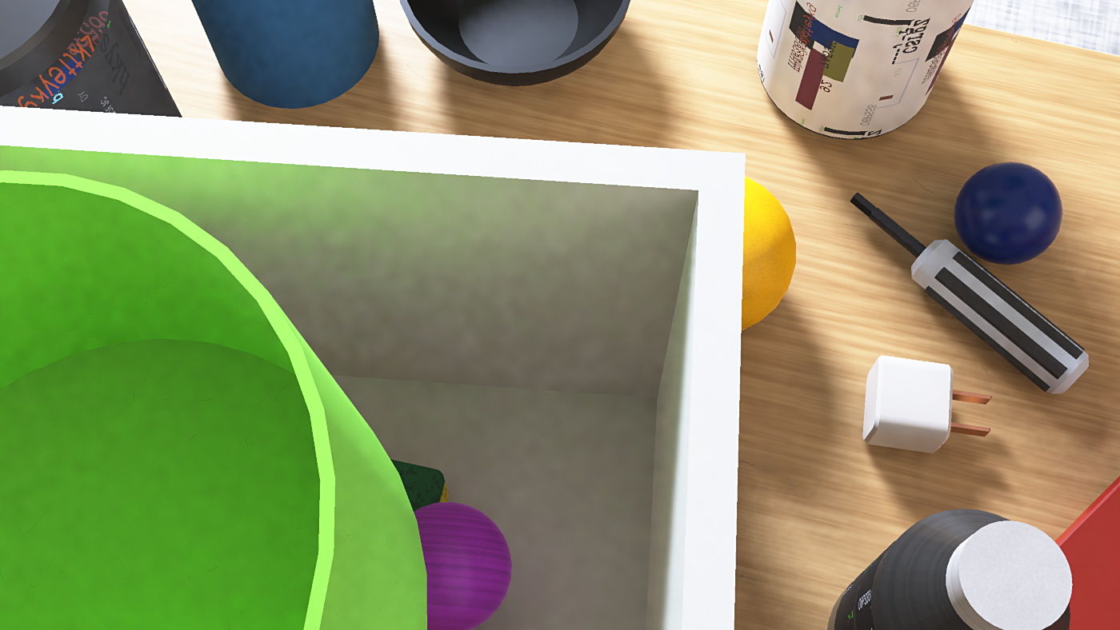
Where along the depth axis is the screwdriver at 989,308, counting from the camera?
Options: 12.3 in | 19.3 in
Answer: 19.3 in
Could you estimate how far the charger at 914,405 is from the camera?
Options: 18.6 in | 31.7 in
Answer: 18.6 in
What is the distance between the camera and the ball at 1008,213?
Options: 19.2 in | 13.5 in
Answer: 19.2 in
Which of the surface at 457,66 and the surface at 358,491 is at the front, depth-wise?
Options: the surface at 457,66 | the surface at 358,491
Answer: the surface at 358,491
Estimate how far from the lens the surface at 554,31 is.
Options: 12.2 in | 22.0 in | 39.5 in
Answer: 22.0 in
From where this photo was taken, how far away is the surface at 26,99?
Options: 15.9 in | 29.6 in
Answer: 15.9 in
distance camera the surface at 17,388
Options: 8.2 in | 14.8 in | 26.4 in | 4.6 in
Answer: 14.8 in
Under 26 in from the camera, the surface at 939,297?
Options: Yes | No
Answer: Yes
